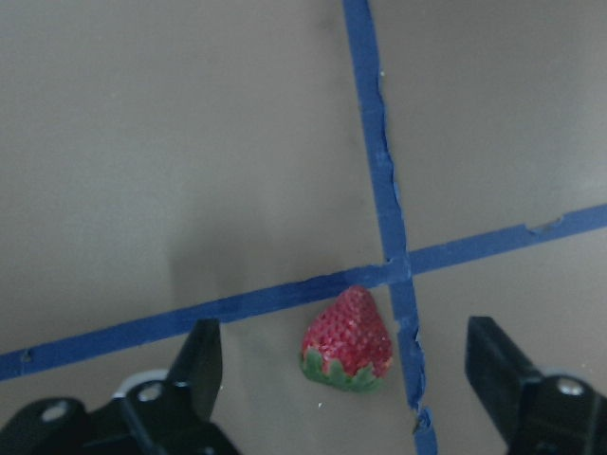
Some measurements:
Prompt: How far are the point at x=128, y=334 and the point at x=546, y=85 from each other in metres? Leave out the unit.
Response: 0.179

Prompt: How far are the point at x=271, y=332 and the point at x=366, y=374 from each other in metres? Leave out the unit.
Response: 0.042

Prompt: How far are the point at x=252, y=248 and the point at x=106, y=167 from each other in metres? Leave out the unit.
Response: 0.056

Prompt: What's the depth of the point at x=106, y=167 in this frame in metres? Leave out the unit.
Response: 0.148

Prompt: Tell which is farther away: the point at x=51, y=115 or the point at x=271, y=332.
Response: point at x=271, y=332

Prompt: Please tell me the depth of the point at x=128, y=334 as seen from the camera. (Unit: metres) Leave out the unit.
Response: 0.160

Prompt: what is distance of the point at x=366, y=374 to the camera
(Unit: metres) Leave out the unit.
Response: 0.145

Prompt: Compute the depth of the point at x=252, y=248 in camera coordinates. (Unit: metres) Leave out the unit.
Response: 0.161

